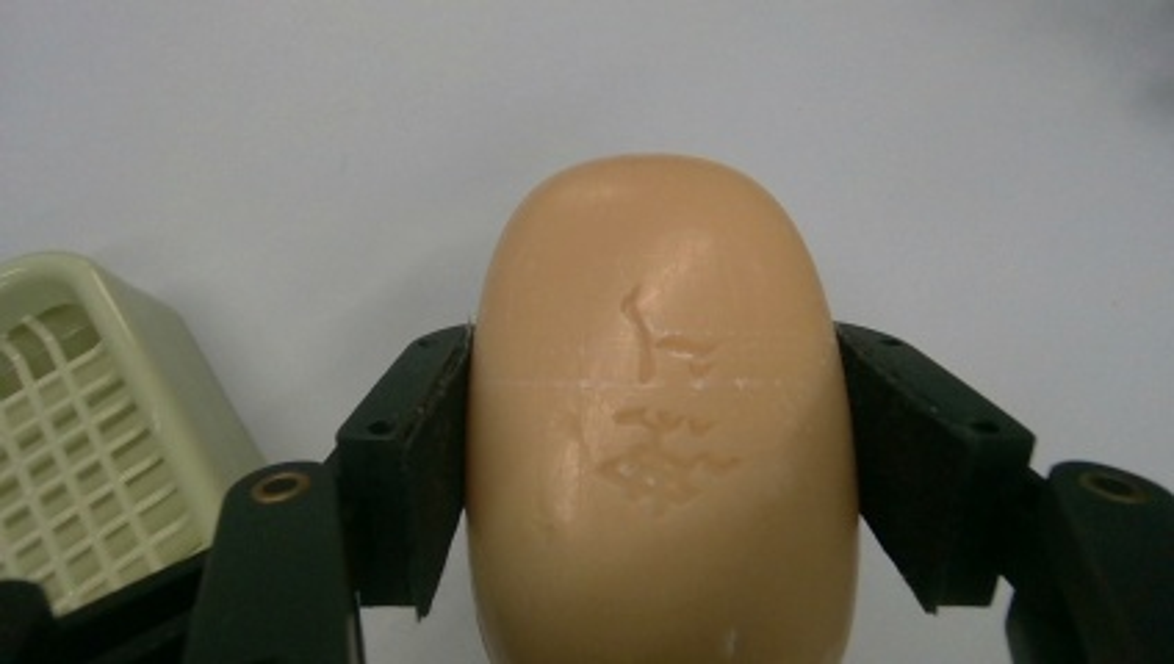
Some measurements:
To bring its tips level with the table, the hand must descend two inches.
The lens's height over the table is six inches.
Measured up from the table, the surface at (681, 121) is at zero inches.
